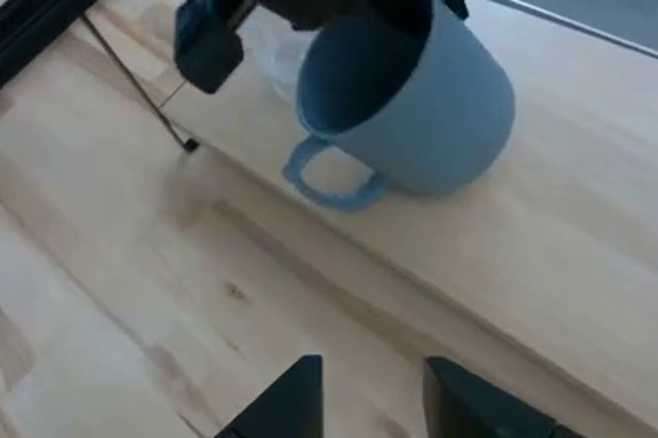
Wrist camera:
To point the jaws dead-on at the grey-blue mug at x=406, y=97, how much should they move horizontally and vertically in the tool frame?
right 1.9 cm, up 5.0 cm
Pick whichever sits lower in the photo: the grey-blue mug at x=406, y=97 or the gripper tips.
the gripper tips
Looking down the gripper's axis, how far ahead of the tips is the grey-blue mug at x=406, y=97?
15.2 cm
